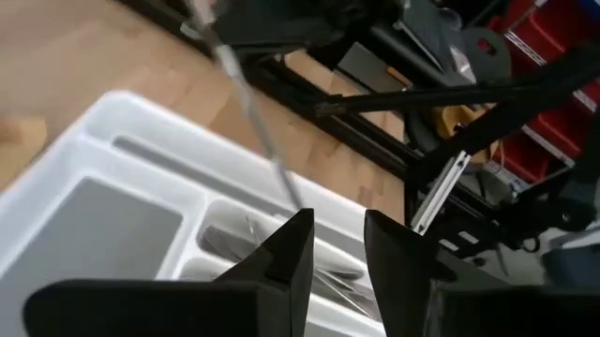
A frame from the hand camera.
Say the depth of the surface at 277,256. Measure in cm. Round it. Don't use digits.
seven centimetres
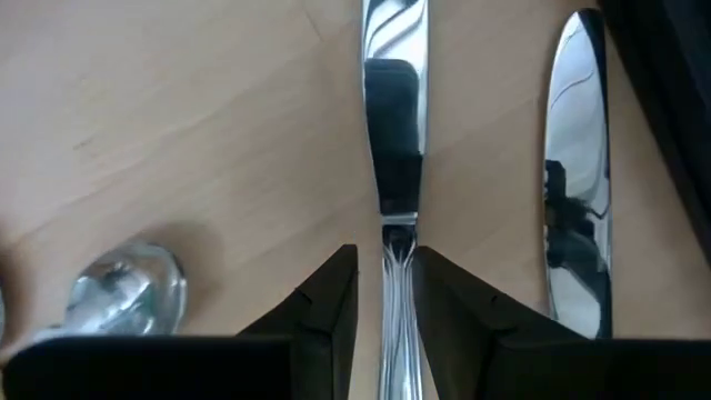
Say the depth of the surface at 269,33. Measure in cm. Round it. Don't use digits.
twelve centimetres
